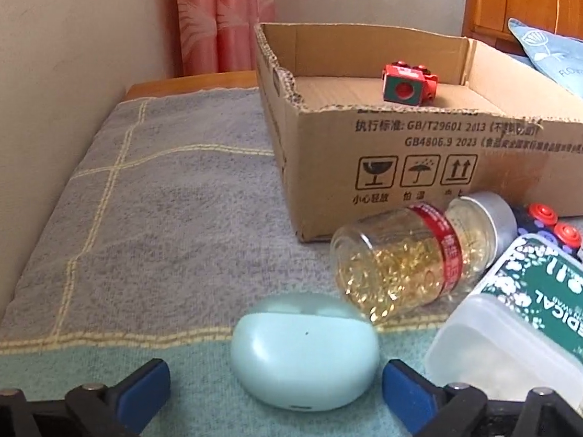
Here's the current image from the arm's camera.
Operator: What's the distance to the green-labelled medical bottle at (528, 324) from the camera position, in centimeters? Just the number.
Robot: 12.1
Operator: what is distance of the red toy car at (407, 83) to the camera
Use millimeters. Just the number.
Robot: 304
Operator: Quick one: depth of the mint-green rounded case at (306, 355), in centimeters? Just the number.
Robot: 13.9
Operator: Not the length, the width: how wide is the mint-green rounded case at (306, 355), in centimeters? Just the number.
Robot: 5.8
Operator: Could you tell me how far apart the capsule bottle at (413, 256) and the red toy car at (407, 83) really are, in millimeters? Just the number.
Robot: 230
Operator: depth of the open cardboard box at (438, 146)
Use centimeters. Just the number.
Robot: 17.2
